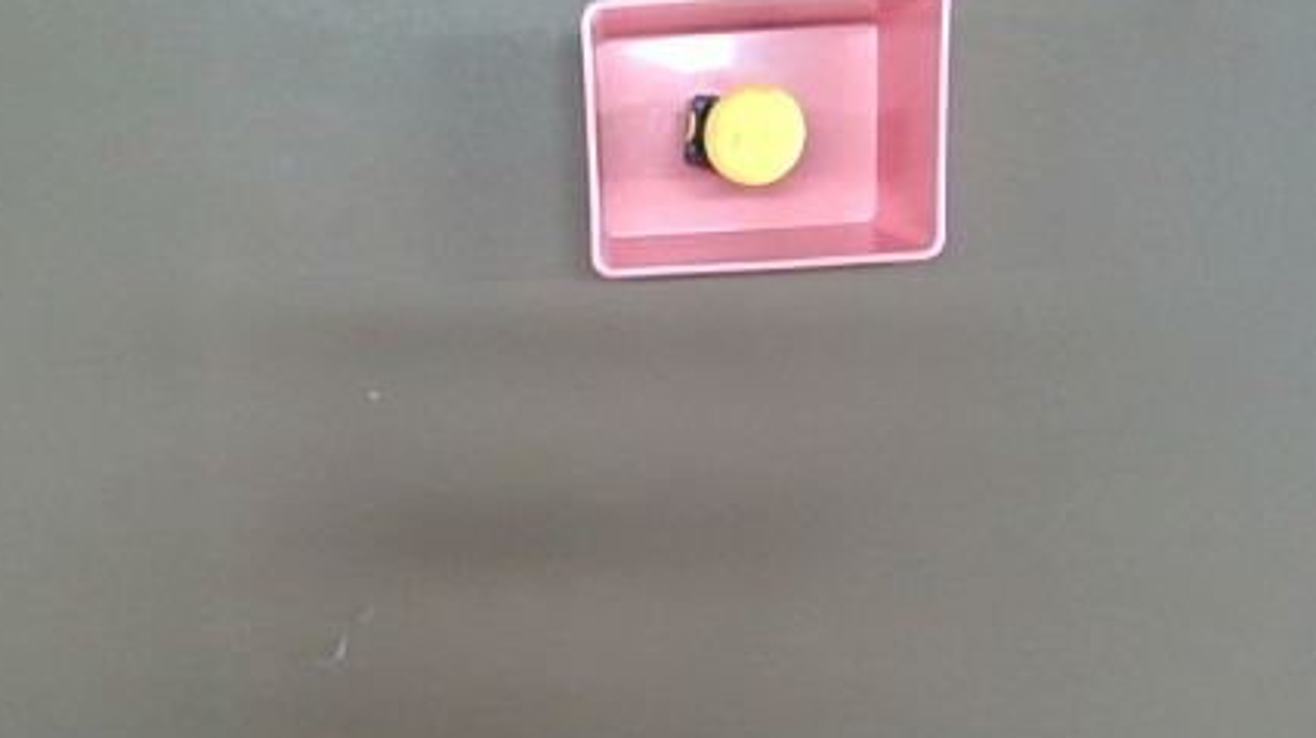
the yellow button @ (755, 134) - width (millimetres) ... 39
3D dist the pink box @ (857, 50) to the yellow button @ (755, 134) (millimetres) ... 107
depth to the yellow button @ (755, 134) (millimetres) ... 465
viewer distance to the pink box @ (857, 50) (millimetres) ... 535
